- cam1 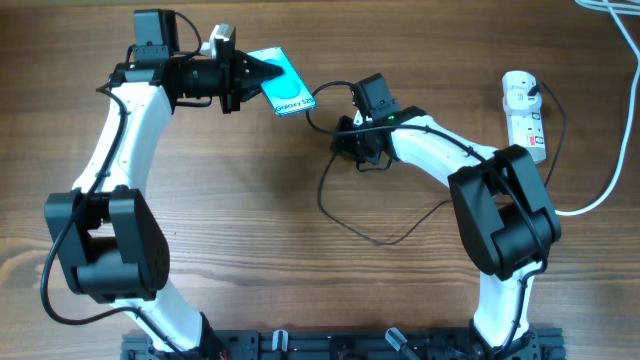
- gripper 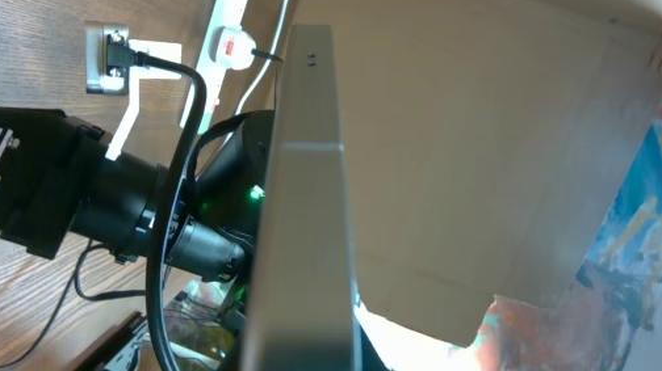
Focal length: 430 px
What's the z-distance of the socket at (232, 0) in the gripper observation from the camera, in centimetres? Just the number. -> 52.5
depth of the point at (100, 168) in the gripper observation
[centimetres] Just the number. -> 22.5
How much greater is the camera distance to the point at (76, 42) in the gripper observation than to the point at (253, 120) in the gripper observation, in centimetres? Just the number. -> 9.3
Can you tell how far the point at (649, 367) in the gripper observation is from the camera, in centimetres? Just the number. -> 230.9
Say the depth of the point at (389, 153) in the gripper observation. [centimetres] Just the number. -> 94.0
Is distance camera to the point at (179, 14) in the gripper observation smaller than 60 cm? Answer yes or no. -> Yes
